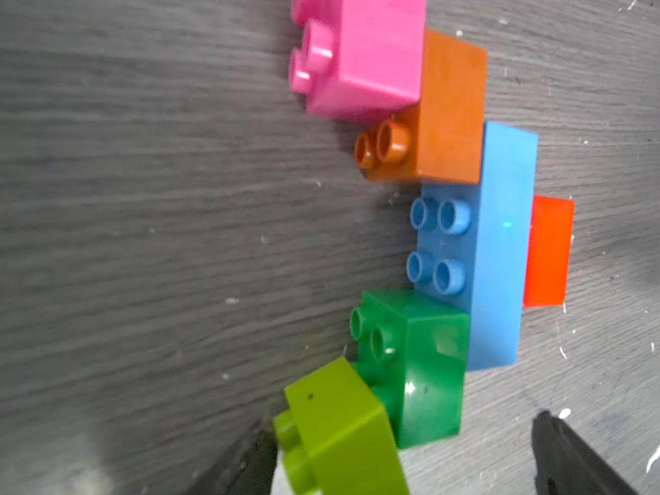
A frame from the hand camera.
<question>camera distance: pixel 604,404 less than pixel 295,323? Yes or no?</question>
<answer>no</answer>
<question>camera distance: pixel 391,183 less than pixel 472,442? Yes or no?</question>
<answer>yes</answer>
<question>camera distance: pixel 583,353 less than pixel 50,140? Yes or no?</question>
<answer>no</answer>
